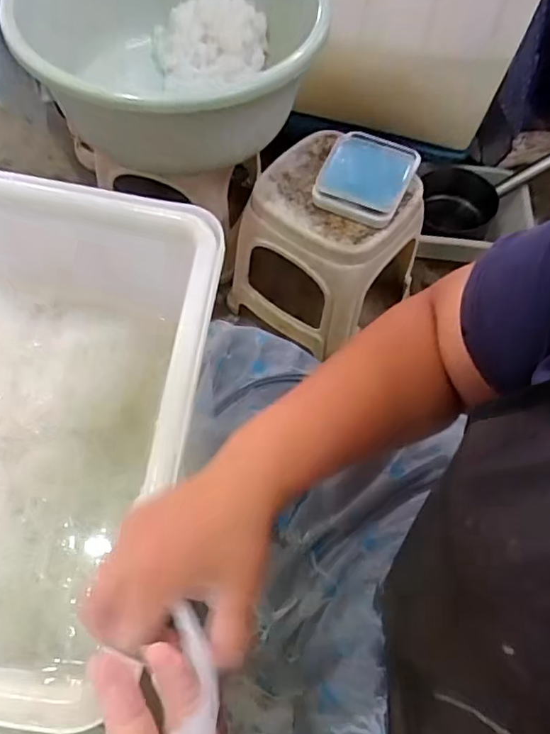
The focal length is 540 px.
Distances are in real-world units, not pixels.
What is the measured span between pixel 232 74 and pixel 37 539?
0.860m

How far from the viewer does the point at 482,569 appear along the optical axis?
23.5 cm

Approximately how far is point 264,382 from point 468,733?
1.181 ft

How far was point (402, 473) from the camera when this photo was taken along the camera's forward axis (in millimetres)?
487

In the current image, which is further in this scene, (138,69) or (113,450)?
(138,69)

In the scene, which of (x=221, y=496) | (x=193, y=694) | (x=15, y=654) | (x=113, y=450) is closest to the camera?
(x=193, y=694)

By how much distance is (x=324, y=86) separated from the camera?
1.186 m

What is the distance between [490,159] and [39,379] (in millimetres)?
1236

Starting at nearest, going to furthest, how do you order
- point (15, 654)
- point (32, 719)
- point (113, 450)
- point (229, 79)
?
1. point (32, 719)
2. point (15, 654)
3. point (113, 450)
4. point (229, 79)

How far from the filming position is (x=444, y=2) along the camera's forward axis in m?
1.023

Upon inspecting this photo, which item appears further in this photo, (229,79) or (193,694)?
(229,79)

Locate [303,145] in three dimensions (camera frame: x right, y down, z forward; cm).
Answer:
(4.8, -36.7, 97.7)

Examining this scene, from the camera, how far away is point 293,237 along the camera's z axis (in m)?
0.876

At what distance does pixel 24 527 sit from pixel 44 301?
0.300 metres

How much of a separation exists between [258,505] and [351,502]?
0.657 ft

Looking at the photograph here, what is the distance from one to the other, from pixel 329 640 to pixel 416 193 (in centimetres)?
74.9

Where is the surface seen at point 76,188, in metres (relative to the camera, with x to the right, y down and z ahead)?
(-0.212, -0.184, 0.600)

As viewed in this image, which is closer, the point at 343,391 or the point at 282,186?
the point at 343,391

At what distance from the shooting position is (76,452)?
61.1 centimetres

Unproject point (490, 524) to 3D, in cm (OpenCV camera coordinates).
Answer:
(9.8, 7.3, 23.9)

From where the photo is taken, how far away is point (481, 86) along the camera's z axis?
48.62 inches

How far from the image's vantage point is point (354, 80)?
118.1cm

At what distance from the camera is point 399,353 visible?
367 millimetres
